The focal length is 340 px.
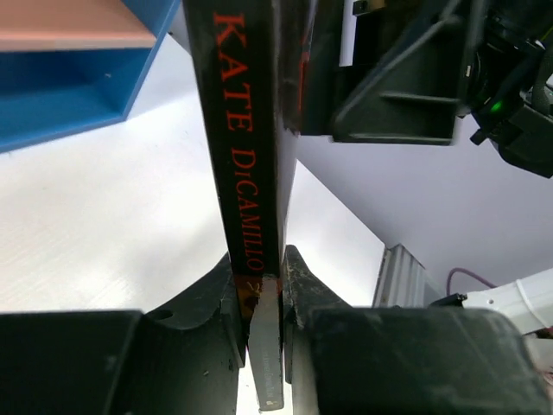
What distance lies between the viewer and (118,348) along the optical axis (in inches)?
1.31

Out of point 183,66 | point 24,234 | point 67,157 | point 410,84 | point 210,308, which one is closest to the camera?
point 210,308

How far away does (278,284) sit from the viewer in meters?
0.094

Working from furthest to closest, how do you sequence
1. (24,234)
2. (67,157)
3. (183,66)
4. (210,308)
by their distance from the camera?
(183,66) > (67,157) > (24,234) > (210,308)

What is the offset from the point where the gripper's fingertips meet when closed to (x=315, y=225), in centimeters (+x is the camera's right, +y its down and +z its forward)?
(7.5, 0.8, 48.5)

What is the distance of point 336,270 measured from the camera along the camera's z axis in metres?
0.594

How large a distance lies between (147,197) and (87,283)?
137mm

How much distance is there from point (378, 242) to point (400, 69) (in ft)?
2.016

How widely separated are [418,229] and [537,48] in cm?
56.2

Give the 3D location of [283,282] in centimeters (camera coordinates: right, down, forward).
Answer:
(0.1, 2.0, 9.6)

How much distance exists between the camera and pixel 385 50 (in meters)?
0.214

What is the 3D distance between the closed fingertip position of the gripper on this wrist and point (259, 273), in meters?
0.058

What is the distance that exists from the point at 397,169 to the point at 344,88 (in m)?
0.522

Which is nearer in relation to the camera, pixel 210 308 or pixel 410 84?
pixel 210 308

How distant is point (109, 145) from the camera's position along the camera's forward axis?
44.4 cm

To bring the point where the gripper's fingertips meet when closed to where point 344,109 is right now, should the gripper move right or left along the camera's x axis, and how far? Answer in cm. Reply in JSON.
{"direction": "right", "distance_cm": 3.7}

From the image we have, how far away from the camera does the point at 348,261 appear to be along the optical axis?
633mm

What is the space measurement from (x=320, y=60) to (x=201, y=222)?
0.296m

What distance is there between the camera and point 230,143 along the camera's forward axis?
67 mm

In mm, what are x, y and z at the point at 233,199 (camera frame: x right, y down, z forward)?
(-10, -3, 76)

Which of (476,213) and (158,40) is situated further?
(476,213)

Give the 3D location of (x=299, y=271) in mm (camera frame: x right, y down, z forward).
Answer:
(6, 18, 105)

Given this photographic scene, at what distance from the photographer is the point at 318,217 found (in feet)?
2.148

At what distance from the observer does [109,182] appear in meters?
0.412

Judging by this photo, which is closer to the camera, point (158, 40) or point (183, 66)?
point (158, 40)

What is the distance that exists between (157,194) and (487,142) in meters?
0.586

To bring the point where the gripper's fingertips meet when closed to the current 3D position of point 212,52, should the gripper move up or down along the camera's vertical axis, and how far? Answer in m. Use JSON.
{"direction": "up", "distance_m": 0.042}
